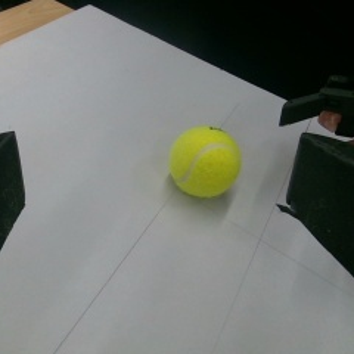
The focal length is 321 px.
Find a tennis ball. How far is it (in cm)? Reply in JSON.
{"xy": [205, 161], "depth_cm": 27.4}
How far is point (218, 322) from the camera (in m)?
0.245
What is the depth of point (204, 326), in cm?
24.1
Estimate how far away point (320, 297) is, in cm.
27.3
